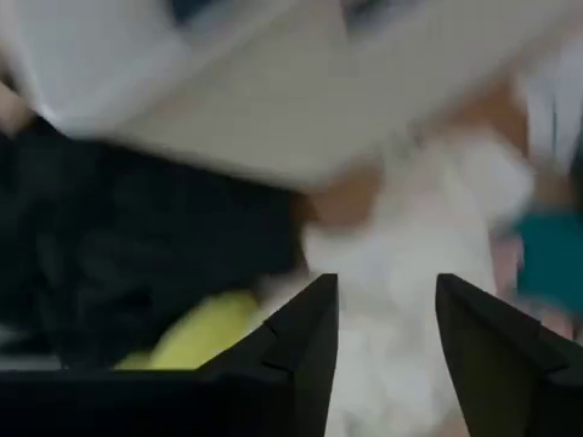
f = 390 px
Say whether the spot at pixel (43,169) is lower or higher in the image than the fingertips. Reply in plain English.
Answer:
In the image, the spot at pixel (43,169) appears higher than the fingertips.
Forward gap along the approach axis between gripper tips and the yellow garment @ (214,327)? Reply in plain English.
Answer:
Still 13 cm.
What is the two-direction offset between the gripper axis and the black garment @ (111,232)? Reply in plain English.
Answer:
To line the gripper up with the black garment @ (111,232) in its own frame, it should move 17 cm to the left and 5 cm down.
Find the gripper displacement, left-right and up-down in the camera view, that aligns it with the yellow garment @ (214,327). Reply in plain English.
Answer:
Go 10 cm to the left and 11 cm down.
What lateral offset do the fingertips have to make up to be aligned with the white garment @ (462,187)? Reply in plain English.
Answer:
About 8 cm to the right, I think.
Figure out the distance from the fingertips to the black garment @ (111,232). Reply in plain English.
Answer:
Around 24 cm, I'd say.
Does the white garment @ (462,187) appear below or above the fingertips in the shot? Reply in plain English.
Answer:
The white garment @ (462,187) appears above the fingertips in the shot.
